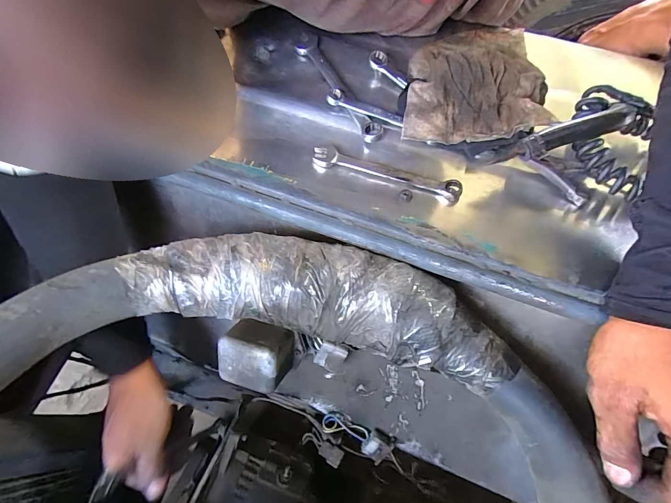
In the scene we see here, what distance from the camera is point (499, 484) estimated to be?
39.0cm

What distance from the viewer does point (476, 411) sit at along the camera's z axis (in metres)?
0.365

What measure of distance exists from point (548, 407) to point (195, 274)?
304mm

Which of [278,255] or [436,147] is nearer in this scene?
[278,255]

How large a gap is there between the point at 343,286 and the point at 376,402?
18.6 centimetres

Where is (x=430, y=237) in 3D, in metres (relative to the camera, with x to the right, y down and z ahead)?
(0.082, -0.012, 0.312)

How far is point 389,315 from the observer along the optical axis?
29.1 centimetres

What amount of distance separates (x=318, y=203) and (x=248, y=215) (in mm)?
88

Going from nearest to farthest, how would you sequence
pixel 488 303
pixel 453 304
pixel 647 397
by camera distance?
pixel 647 397, pixel 453 304, pixel 488 303

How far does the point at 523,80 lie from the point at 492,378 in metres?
0.304

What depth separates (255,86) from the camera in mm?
392

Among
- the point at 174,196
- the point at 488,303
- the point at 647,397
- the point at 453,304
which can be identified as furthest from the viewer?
the point at 174,196

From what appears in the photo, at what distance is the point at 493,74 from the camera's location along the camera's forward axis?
36.6cm

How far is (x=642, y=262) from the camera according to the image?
25.2 centimetres

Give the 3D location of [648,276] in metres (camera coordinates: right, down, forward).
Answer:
(0.216, 0.017, 0.248)

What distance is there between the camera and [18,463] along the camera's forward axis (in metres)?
0.354

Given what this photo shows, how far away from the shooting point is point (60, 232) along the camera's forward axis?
1.035 feet

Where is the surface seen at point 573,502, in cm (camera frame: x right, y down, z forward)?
(17.8, 18.8, 26.8)

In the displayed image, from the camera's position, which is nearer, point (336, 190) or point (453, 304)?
point (453, 304)

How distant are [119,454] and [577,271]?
443mm

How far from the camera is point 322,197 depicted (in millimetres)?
337

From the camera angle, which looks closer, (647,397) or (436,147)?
(647,397)

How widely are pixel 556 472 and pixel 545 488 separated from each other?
1.9cm
